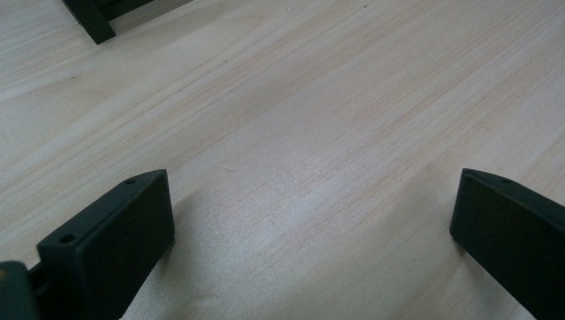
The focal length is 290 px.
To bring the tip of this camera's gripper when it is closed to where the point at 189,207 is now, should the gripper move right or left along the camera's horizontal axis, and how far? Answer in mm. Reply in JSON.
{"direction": "left", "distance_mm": 46}

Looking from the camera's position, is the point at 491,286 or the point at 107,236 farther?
the point at 491,286

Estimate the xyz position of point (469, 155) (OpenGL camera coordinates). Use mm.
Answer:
(81, 2, -125)

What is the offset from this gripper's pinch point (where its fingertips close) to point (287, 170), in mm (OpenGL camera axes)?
(-8, 3, -8)

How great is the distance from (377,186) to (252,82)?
3.03 inches

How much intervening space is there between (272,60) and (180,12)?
0.067m

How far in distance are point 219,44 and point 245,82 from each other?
1.22 inches

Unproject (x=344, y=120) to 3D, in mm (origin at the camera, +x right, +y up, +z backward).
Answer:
(28, 18, -133)

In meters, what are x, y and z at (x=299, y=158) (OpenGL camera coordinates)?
(0.007, 0.001, -0.124)

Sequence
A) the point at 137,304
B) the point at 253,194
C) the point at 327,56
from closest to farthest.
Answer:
the point at 137,304
the point at 253,194
the point at 327,56

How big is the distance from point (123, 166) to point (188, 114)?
36 millimetres

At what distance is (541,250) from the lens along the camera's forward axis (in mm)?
62

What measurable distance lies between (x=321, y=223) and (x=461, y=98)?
0.311ft

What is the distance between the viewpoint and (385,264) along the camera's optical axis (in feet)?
0.346

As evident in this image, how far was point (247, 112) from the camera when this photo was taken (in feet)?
0.440

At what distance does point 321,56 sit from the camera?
152mm

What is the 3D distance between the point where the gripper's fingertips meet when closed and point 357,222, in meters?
0.026

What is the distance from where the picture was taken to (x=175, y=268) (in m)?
0.090

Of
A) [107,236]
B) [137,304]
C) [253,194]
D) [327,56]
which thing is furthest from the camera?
[327,56]

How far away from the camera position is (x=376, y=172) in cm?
12.1

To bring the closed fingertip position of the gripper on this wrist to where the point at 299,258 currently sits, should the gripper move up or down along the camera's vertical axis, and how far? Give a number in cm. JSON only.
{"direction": "down", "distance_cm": 2.8}

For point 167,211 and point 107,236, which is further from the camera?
point 167,211

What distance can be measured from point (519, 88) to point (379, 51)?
2.82 inches

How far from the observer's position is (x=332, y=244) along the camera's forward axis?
0.354 ft

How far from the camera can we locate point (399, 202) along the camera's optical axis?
116 mm

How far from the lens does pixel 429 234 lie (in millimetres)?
106

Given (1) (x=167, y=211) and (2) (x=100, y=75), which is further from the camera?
(2) (x=100, y=75)
